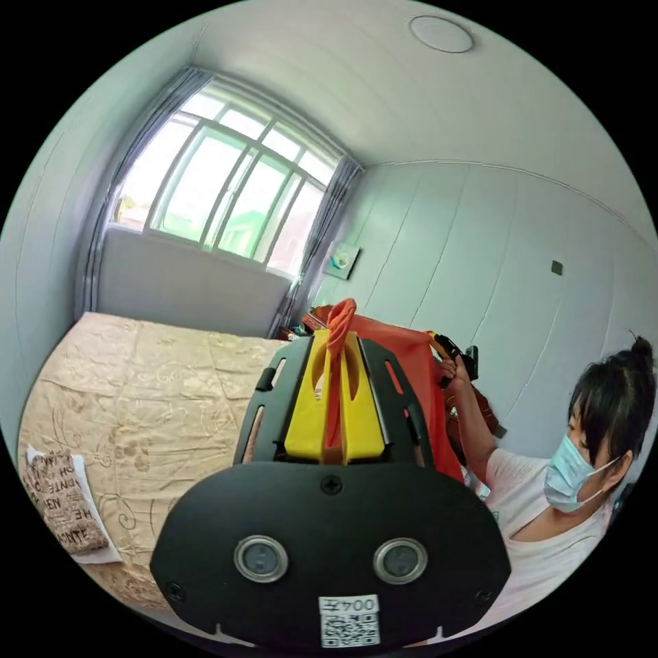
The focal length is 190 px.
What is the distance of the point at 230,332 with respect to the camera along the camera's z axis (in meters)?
2.66

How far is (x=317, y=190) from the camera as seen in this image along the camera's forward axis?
8.569ft

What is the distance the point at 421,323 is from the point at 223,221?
271.9cm

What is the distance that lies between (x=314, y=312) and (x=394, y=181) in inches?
92.81

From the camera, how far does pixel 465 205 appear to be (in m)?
1.55

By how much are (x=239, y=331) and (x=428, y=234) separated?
2.90m

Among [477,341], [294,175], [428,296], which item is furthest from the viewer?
[294,175]

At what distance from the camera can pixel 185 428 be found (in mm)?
735

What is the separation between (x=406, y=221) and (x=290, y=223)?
169.9 centimetres

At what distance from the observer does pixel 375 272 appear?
7.687ft

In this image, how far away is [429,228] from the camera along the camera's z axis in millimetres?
1859

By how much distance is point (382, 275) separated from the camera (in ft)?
7.43

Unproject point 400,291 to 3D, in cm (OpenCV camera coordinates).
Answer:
(76.9, -48.4, 207.2)

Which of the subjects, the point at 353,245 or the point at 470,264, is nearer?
the point at 470,264

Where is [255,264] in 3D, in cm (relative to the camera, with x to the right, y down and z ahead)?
(-112.5, -100.1, 254.2)

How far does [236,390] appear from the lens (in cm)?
121.4

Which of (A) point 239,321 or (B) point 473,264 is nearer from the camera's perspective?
(B) point 473,264

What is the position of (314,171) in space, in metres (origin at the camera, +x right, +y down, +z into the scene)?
(-0.289, -2.598, 2.399)

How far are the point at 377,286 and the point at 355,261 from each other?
58.2 cm

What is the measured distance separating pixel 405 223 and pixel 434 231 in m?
0.42

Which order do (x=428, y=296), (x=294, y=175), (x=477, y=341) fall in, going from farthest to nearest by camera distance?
(x=294, y=175), (x=428, y=296), (x=477, y=341)

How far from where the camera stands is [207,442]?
0.74 m
